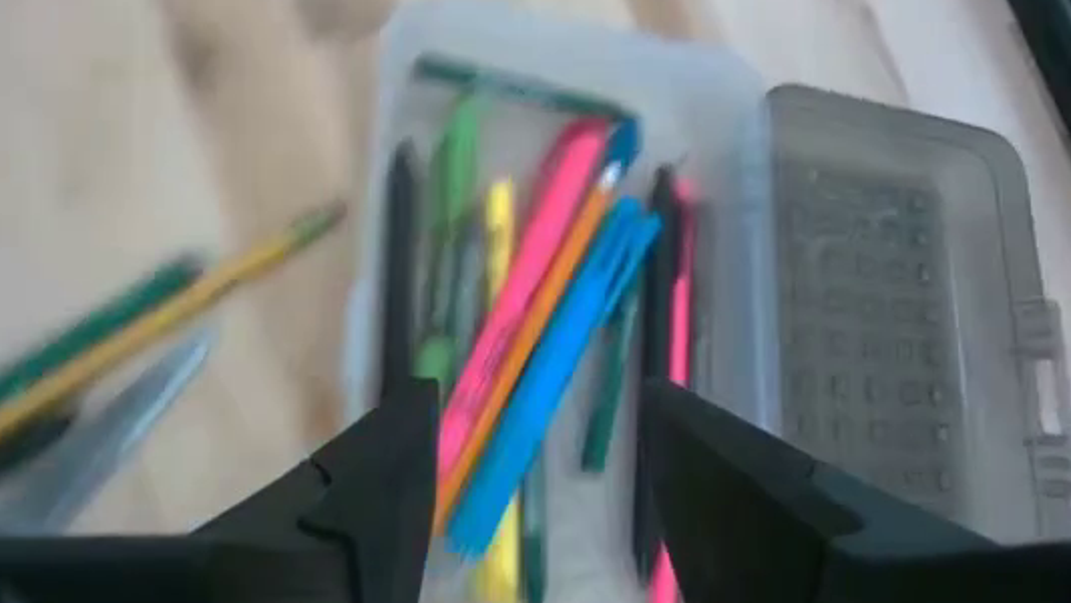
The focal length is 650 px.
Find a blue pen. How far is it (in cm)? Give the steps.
Pixel: (629, 228)
Edges: (455, 551), (641, 207)
Size in the image = √((641 − 455)² + (551 − 207)²) = 391 px
True size ≈ 12.9 cm
Distance from the camera = focal length × true size / size in the image = 650 × 12.9 / 391 = 21.4 cm
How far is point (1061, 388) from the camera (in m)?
0.26
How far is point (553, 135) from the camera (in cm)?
23.6
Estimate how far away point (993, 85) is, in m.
0.33
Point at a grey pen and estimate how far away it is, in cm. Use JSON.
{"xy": [59, 485], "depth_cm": 17.7}
